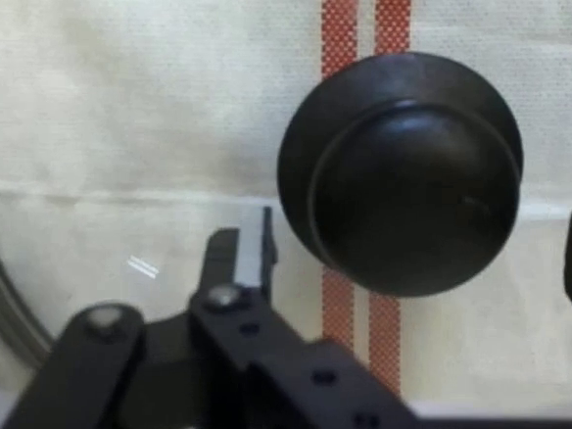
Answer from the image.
Looking at the surface at 370,248 and the surface at 34,345, what sits nearer the lens is the surface at 370,248.
Looking at the surface at 22,5 and the surface at 54,426, what sits nearer the lens is the surface at 54,426.
The estimated depth of the surface at 281,64 from the camera is 20.5 cm.
The picture puts the surface at 518,79 at a depth of 21.0 cm.
The camera's distance to the surface at 301,254 comes out to 22.7 cm.
